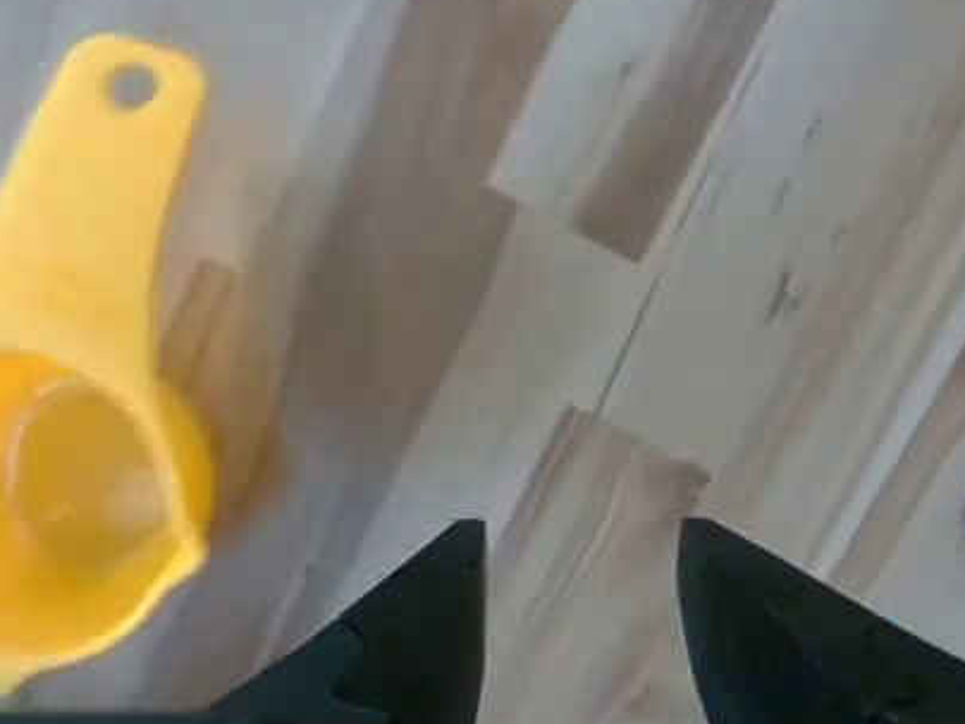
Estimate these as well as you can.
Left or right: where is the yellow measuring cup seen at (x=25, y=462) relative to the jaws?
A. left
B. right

A

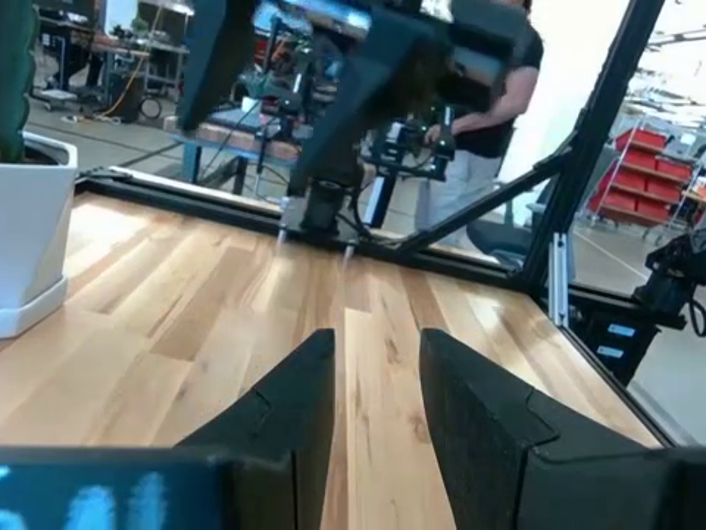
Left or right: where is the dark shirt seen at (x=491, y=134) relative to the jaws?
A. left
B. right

B

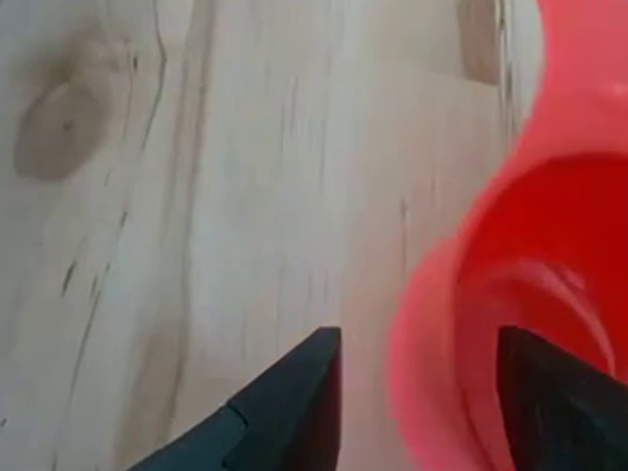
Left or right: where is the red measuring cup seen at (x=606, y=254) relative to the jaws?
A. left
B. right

B

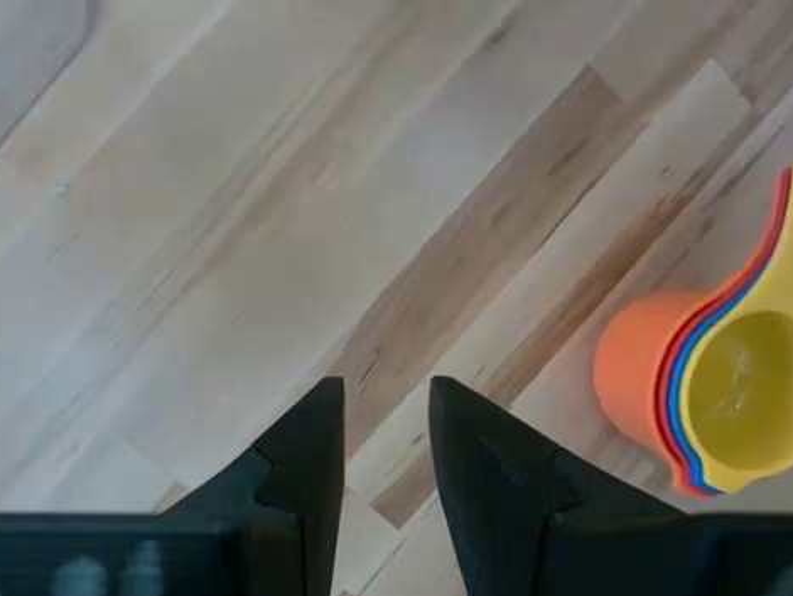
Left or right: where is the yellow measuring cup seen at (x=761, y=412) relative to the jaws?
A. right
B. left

A

